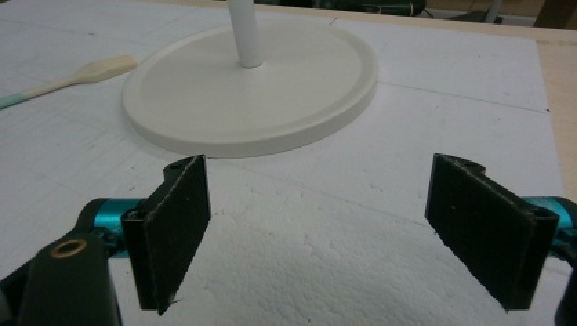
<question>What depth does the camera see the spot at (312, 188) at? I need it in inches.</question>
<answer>6.4 inches</answer>
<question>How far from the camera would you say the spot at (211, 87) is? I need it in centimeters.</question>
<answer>22.7 centimeters</answer>
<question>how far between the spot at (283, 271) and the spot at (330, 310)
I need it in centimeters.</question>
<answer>2.5 centimeters</answer>
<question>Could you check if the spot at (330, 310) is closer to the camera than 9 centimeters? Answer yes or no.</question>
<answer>No</answer>
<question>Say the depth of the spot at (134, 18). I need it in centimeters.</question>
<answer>40.4 centimeters</answer>
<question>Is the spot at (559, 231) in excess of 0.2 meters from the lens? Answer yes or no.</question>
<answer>No</answer>
